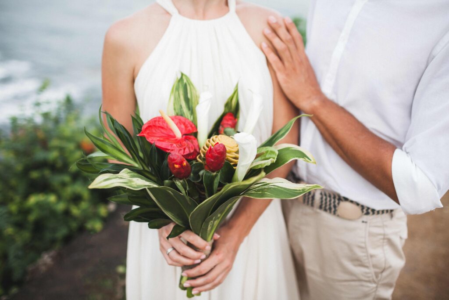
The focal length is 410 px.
Input: Estimate the physical length of the shirt cuff from the picture.
Output: about 0.124 m
Input: depth check: the patterned black and white belt vs the shirt cuff, which is farther
Output: the patterned black and white belt
